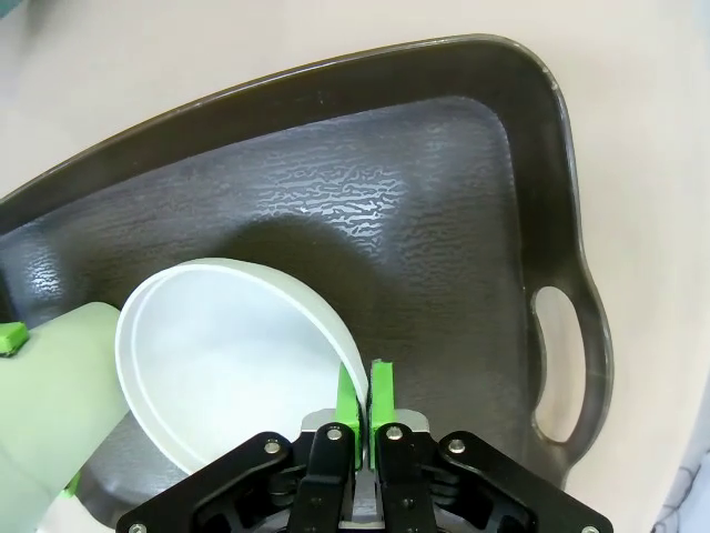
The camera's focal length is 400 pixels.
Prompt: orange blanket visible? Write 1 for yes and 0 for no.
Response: 0

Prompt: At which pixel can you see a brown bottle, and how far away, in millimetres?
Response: no brown bottle visible

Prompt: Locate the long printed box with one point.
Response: not in the image

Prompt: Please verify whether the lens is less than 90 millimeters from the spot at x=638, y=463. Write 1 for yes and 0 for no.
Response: 0

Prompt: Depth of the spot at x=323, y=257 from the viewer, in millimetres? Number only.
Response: 181

